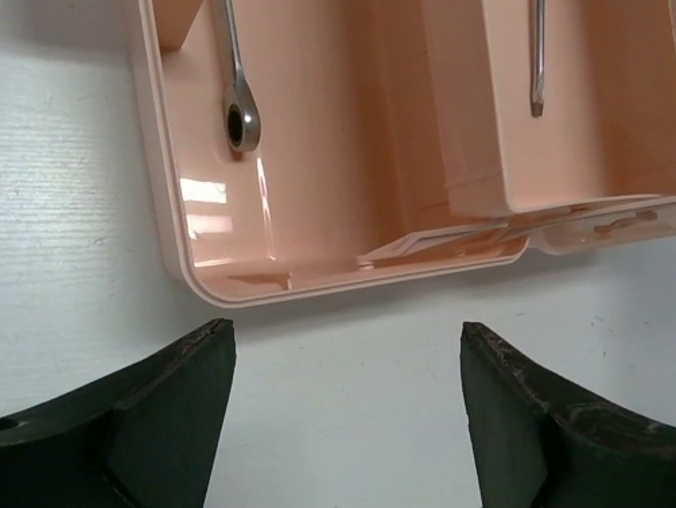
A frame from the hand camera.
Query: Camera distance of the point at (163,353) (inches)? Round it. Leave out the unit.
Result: 5
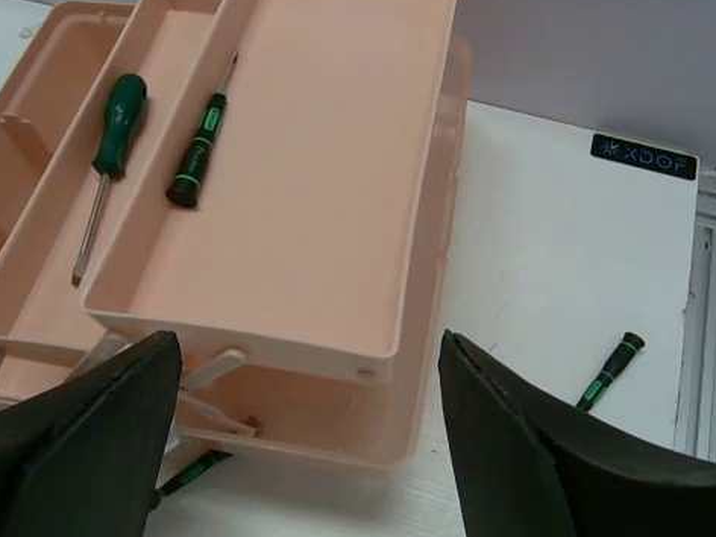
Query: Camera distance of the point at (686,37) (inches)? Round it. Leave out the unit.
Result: 22
